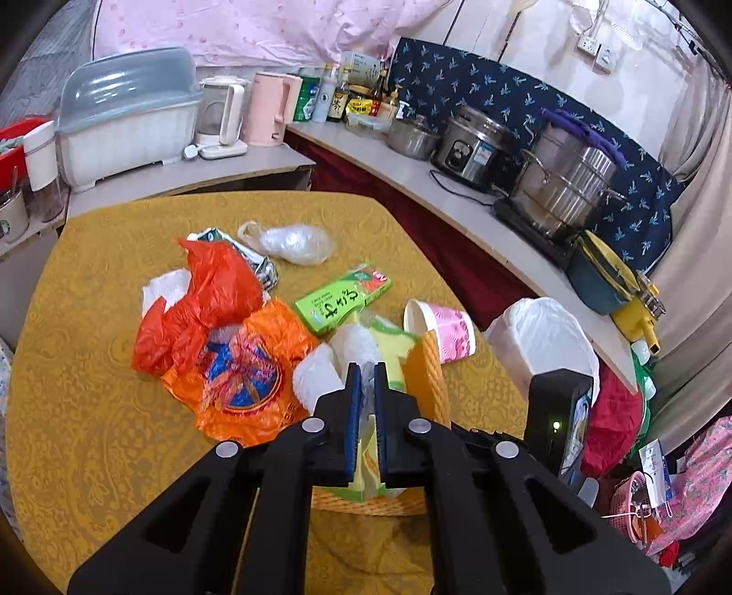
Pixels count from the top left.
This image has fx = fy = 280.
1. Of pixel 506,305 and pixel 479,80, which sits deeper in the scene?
Pixel 479,80 is the farther one.
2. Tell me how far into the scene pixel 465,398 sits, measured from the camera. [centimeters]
It's roughly 31.3 centimeters from the lens.
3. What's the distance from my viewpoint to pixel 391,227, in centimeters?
About 54.3 centimeters from the camera.
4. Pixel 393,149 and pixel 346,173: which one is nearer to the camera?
Pixel 346,173, by the look of it.
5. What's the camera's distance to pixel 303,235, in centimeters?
The camera is 35.1 centimeters from pixel 303,235.
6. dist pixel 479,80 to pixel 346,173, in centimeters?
Just about 73.2 centimeters.
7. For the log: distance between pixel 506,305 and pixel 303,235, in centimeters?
roughly 56.5 centimeters
